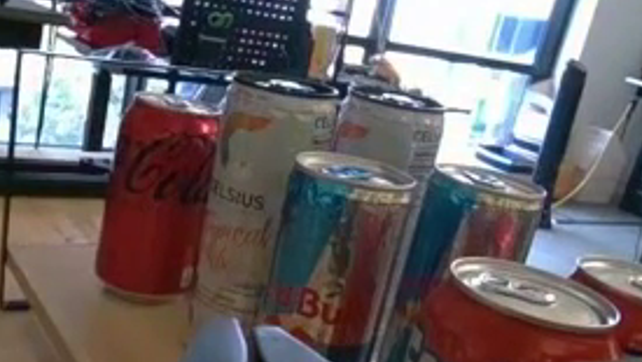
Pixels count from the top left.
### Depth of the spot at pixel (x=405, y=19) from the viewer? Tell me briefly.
About 15.7 feet.

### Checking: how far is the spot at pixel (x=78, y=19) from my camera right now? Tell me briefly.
About 9.2 feet from the camera.

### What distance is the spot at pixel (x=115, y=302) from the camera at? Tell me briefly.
Its depth is about 1.5 feet.

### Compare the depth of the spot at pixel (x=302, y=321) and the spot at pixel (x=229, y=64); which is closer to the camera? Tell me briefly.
Should be the spot at pixel (x=302, y=321).

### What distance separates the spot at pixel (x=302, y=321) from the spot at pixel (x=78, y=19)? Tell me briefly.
roughly 8.9 feet

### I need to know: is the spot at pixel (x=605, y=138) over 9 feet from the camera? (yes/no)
yes

